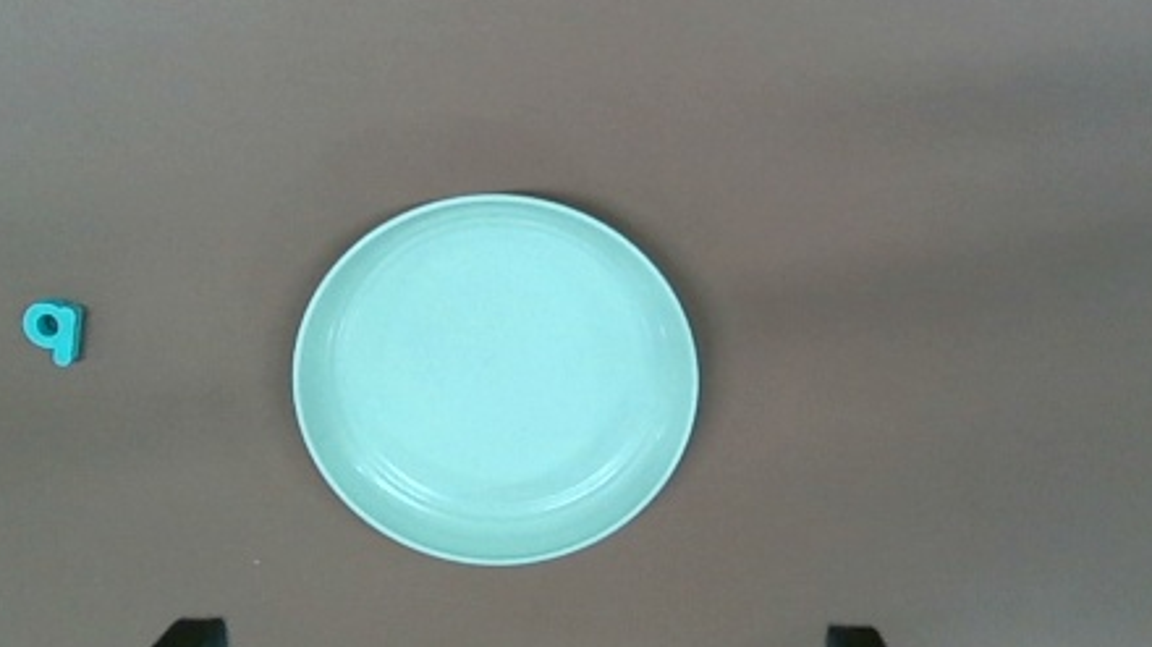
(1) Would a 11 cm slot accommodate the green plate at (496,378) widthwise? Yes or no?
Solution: no
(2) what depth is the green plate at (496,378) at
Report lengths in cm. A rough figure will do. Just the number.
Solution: 52
